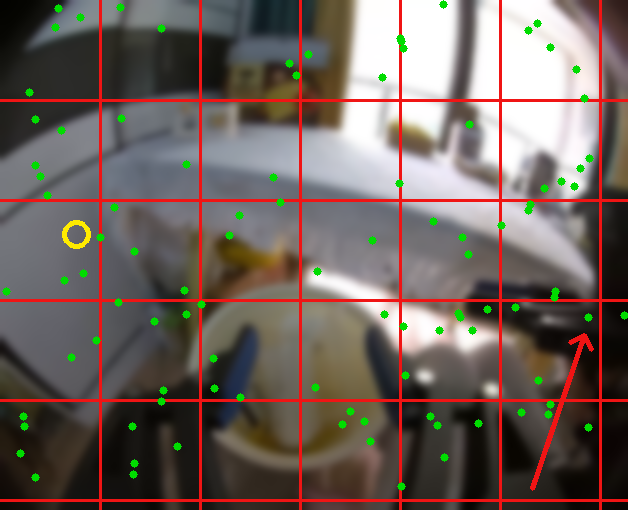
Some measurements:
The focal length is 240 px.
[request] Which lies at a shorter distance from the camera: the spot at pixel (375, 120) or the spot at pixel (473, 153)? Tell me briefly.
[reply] The spot at pixel (473, 153) is in front.
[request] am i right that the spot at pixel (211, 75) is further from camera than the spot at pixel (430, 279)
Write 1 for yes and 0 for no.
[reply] 1
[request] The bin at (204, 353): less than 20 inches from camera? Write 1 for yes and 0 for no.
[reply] 1
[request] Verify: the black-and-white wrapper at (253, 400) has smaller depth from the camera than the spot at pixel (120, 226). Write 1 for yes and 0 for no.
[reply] 1
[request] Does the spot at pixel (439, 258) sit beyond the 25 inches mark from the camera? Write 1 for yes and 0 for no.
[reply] 0
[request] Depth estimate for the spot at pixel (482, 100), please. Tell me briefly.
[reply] 58.7 inches from the camera.
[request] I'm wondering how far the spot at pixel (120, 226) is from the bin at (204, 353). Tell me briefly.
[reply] It comes to 17.5 inches.
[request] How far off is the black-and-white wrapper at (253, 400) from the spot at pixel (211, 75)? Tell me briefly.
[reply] 39.0 inches
